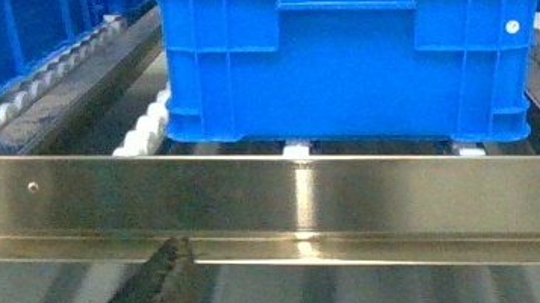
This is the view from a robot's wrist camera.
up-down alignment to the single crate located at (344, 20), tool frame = Down 8.8cm.
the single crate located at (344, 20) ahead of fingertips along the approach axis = 36.6cm.
